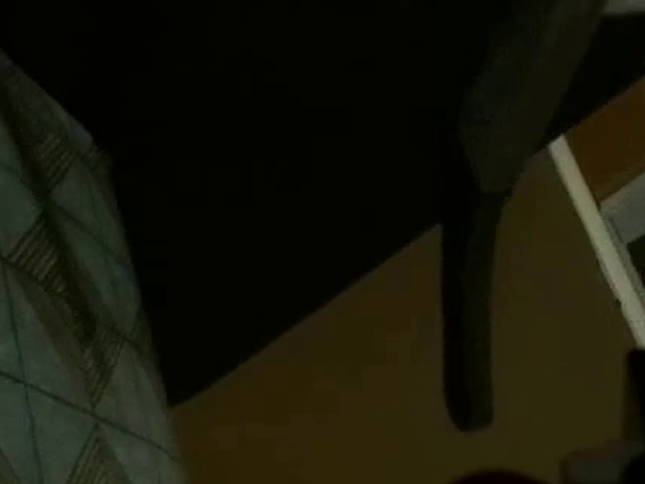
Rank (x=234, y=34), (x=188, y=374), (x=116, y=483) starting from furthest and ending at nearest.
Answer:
1. (x=188, y=374)
2. (x=234, y=34)
3. (x=116, y=483)

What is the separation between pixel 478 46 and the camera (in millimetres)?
354

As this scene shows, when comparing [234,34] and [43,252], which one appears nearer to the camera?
[43,252]

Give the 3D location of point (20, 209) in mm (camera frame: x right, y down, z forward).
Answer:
(-65, -7, 259)

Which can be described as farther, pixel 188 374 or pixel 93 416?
pixel 188 374

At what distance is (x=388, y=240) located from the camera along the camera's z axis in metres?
0.452

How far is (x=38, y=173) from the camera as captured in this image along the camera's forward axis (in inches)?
10.95

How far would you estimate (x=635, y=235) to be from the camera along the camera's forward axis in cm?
200.5

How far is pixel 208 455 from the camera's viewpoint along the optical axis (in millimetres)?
554

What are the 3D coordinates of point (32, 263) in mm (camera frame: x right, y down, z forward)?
(-61, 5, 254)

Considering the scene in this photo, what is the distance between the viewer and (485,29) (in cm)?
34.7

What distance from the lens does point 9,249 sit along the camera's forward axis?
0.803 feet

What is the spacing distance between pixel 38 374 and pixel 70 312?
29 millimetres

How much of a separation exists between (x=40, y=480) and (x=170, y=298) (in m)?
0.219

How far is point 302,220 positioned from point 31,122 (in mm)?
145

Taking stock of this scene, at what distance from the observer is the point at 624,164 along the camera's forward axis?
1963 mm

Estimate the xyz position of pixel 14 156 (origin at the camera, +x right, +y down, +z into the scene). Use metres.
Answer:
(-0.068, -0.019, 0.268)

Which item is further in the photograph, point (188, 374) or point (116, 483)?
point (188, 374)

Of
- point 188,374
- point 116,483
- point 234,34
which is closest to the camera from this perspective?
point 116,483

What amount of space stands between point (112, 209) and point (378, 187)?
118 millimetres

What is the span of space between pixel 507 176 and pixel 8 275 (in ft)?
0.349

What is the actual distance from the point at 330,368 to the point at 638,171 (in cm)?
157.9

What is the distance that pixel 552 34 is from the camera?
17.1 cm
